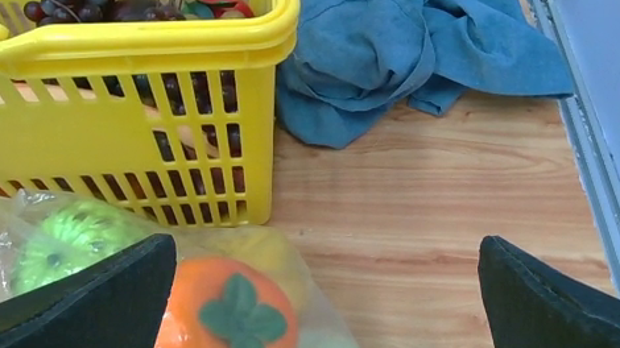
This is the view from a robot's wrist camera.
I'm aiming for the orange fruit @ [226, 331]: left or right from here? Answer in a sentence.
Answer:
To reach the orange fruit @ [226, 331], the hand has to go left.
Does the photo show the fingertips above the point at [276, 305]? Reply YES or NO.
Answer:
YES.
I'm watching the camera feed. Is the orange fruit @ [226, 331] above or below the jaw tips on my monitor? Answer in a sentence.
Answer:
The orange fruit @ [226, 331] appears below the jaw tips in the camera image.
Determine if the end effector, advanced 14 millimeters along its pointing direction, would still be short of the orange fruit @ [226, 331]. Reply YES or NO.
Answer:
YES
